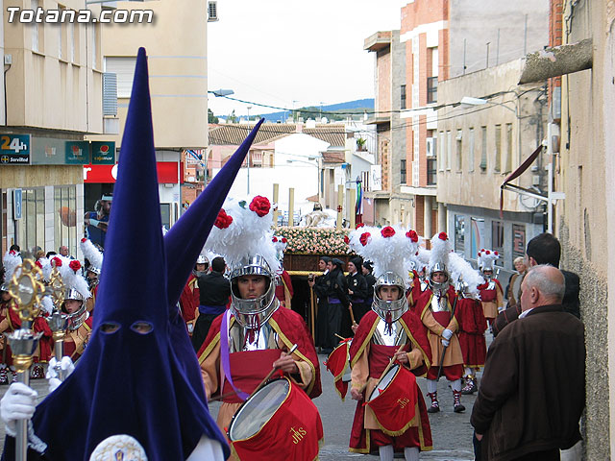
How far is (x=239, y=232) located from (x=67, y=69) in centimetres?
1613

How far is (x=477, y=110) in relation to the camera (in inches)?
1487

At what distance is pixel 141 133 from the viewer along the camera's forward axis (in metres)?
4.02

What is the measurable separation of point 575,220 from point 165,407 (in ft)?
23.9

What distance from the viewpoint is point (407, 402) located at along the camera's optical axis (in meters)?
9.05

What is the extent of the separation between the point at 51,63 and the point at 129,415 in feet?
60.7

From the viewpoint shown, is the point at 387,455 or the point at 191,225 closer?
the point at 191,225

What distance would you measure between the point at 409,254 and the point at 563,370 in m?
4.29

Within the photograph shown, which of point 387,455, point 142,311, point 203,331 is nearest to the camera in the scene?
point 142,311

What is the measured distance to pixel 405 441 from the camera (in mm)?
9156

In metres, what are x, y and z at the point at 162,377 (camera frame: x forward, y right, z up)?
(4.02, -0.58, -0.59)

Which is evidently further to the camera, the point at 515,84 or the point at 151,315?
the point at 515,84

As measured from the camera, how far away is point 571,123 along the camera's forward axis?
1135 centimetres

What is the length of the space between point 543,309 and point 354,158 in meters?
65.2

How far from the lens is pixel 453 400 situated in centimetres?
1366

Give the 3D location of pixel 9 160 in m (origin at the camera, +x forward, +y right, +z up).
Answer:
(19.23, -5.68, 1.33)

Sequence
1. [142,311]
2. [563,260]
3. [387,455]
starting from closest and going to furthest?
[142,311]
[387,455]
[563,260]

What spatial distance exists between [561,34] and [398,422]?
7.65 m

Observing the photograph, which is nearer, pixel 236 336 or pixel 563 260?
pixel 236 336

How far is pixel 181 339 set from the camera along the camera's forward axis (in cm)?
440

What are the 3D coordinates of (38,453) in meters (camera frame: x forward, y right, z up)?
(4.16, -1.10, -0.92)

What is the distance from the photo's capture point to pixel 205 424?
14.0 ft

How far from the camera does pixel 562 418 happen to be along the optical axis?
641 cm
